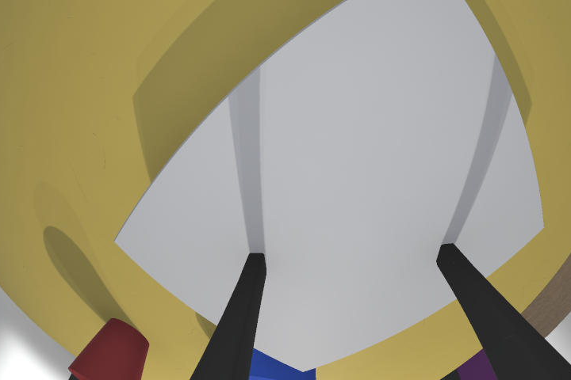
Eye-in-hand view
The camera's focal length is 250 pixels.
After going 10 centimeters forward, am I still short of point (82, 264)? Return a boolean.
False
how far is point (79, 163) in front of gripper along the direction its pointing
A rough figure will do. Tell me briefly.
Roughly 5 centimeters ahead of the tips.
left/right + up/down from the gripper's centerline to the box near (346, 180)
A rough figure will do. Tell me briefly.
1 centimeter left and 4 centimeters up.
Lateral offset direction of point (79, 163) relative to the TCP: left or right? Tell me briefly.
Going by the photo, left.
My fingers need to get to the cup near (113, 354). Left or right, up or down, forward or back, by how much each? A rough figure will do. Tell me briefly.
Estimate: 23 centimeters left, 16 centimeters down and 0 centimeters forward.
